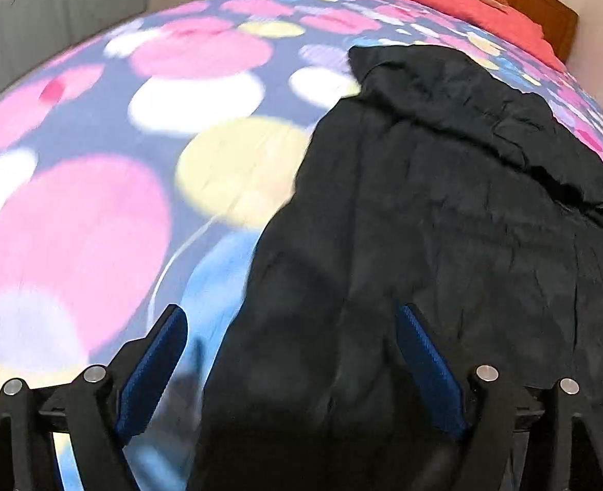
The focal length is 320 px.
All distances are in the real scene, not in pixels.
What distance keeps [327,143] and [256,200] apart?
0.06 metres

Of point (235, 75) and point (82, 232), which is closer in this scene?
point (82, 232)

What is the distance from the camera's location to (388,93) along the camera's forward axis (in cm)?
23.4

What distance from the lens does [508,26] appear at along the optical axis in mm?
891

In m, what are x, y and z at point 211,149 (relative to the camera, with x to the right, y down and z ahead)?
(-0.063, -0.067, 0.210)

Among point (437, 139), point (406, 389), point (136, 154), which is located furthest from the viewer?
point (437, 139)

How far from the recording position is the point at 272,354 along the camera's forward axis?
0.12m

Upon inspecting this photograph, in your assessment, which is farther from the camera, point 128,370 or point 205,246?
point 205,246

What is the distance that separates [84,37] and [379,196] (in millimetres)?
2184

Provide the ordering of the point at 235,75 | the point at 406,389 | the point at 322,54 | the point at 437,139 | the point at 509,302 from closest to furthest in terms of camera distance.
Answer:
the point at 406,389, the point at 509,302, the point at 437,139, the point at 235,75, the point at 322,54

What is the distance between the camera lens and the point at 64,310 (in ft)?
0.43

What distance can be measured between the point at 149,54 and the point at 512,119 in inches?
16.15

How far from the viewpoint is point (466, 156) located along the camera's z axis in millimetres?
222

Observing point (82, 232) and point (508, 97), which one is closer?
point (82, 232)

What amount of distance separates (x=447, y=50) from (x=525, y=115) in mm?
156

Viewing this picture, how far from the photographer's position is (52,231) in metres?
0.15

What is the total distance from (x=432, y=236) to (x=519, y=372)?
0.09 m

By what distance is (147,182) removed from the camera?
185 millimetres

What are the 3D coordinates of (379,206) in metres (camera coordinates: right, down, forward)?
(0.042, -0.021, 0.166)

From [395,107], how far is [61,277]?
26.1 centimetres

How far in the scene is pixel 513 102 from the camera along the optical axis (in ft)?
0.94

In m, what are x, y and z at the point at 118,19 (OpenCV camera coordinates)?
(-1.226, -1.494, 1.466)

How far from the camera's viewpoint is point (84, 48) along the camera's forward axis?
0.29m
